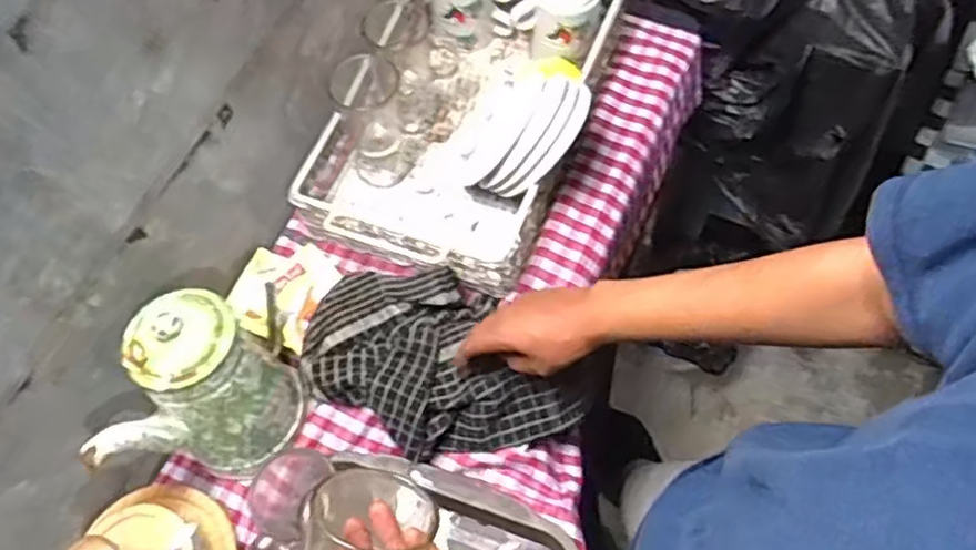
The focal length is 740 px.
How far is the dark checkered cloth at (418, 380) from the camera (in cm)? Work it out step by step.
Endpoints: (339, 280), (562, 434)
Real size ≈ 27.9 cm
Apparent size = sqrt((562 - 339)^2 + (434 - 280)^2) = 271 px
Depth = focal length * real size / apparent size = 740 * 27.9 / 271 = 76.2 cm
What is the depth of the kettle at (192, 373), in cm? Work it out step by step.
Endpoints: (83, 443), (290, 443)
Real size ≈ 19.7 cm
Apparent size = 290 - 83 = 207 px
Depth = focal length * real size / apparent size = 740 * 19.7 / 207 = 70.4 cm
